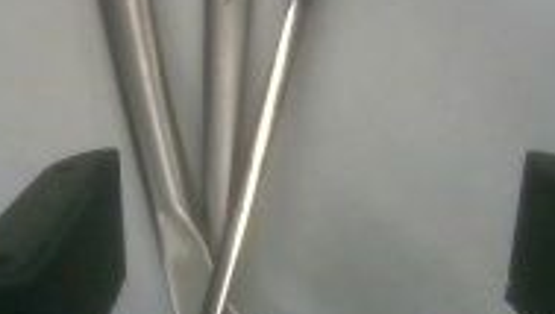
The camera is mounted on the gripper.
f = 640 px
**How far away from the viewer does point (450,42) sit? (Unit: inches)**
6.3 in

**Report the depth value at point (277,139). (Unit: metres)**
0.156 m

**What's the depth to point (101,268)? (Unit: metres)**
0.088 m

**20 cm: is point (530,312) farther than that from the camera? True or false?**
False

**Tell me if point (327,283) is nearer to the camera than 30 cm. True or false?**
True

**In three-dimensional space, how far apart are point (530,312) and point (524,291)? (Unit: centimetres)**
0.3 cm

